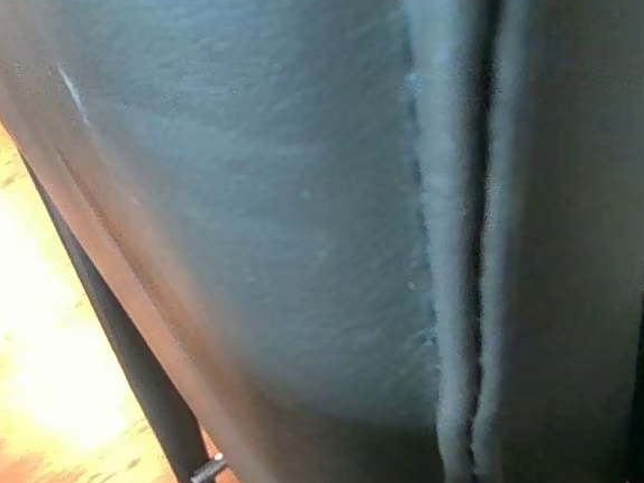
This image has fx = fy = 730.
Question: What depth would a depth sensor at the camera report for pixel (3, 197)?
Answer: roughly 112.7cm

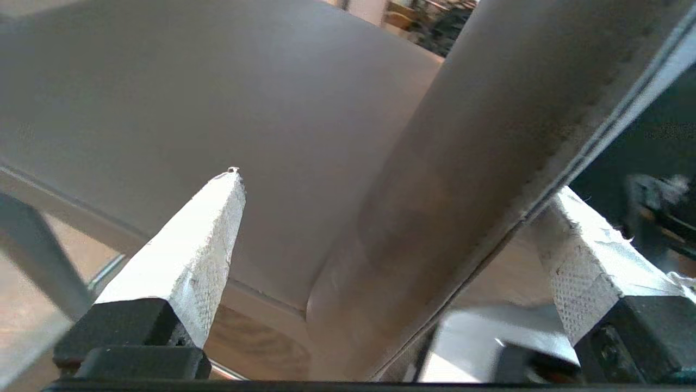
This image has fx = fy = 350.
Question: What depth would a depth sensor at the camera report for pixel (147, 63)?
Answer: roughly 34.1cm

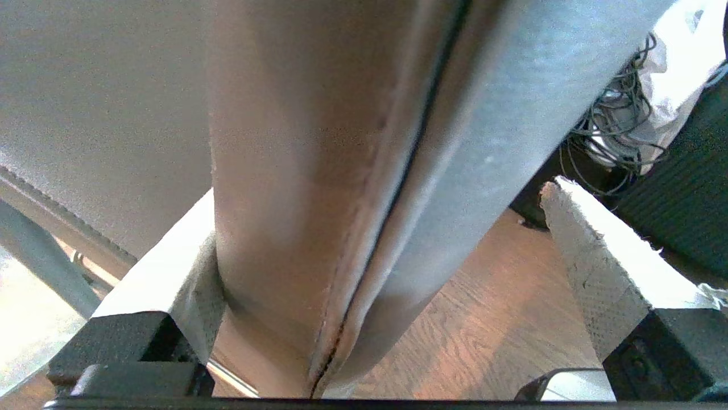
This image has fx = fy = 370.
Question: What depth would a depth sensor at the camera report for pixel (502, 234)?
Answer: roughly 96.1cm

